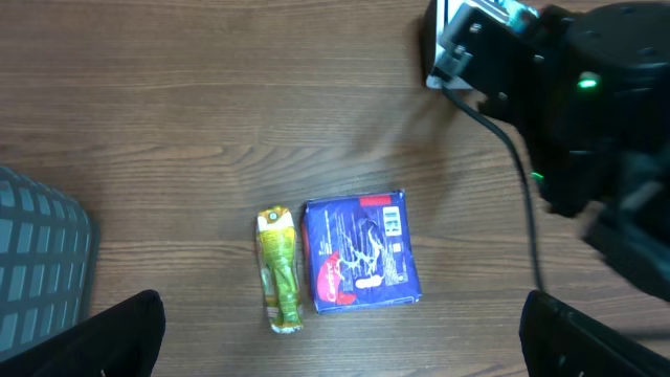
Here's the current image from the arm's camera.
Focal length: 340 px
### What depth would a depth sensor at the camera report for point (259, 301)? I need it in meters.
~0.415 m

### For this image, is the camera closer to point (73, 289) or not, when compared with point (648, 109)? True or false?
False

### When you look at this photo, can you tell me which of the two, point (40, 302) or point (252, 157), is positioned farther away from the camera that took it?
Point (252, 157)

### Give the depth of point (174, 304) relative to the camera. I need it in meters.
~0.405 m

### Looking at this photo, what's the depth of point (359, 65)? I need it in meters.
~0.489 m

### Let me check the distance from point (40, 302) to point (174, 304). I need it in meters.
~0.130 m

